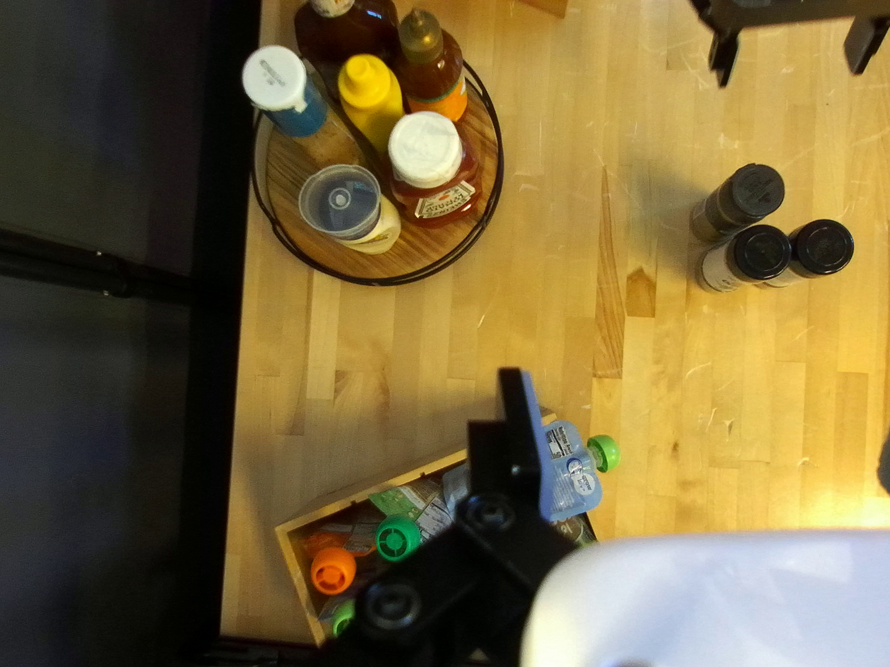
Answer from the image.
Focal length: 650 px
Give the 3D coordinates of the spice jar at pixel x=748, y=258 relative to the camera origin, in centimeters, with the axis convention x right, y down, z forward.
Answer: (24.4, -7.0, 51.7)
